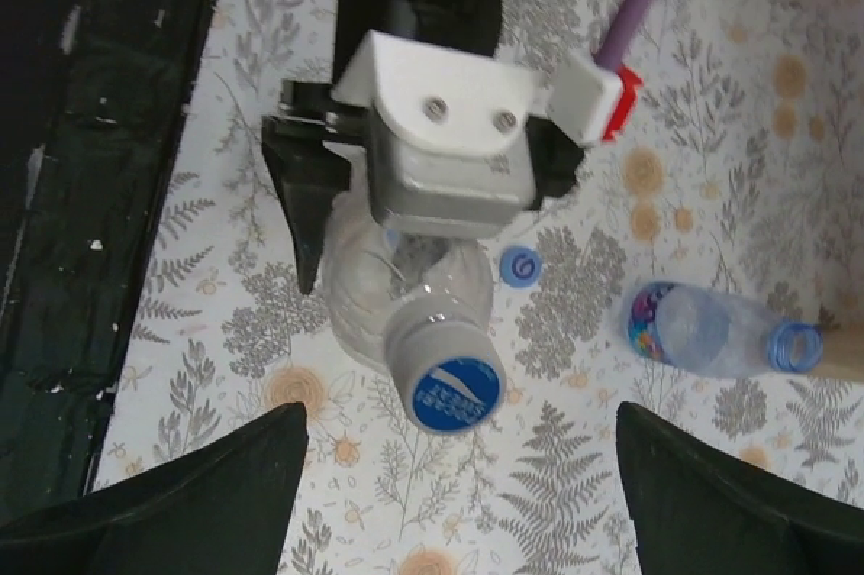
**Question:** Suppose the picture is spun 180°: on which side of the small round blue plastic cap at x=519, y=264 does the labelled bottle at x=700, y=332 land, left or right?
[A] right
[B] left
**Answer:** B

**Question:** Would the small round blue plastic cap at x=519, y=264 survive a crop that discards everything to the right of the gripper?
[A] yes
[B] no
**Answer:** B

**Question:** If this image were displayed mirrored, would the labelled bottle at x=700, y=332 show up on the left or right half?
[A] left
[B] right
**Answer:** A

